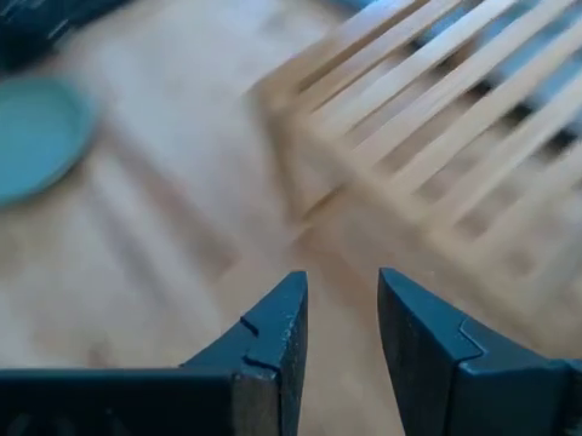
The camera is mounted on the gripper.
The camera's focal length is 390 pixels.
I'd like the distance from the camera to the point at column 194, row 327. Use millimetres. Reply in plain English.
Looking through the camera, the point at column 194, row 327 is about 358 millimetres away.
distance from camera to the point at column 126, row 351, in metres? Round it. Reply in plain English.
The point at column 126, row 351 is at a depth of 0.36 metres.
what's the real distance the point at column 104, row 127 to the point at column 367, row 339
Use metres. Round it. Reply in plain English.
The straight-line distance between the point at column 104, row 127 and the point at column 367, row 339 is 0.39 metres.
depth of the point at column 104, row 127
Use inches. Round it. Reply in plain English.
The camera sees the point at column 104, row 127 at a depth of 19 inches.
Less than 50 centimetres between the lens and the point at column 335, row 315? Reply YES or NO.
YES
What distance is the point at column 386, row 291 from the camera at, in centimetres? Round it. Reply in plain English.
Along the camera's viewing axis, the point at column 386, row 291 is 9 centimetres out.
